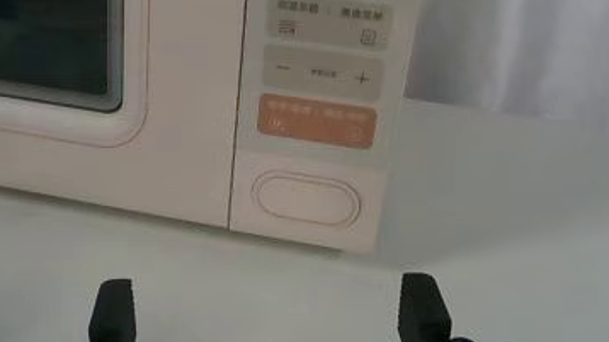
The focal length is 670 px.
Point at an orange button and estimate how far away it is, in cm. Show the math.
Pixel: (288, 116)
Opposite edges: (259, 113), (375, 130)
Size in pixels = √((375 − 259)² + (130 − 113)²) = 117 px
True size ≈ 5.9 cm
Depth = focal length × true size / size in pixels = 670 × 5.9 / 117 = 33.8 cm
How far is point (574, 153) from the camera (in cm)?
51.7
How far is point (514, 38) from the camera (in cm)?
63.6
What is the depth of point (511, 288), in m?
0.368
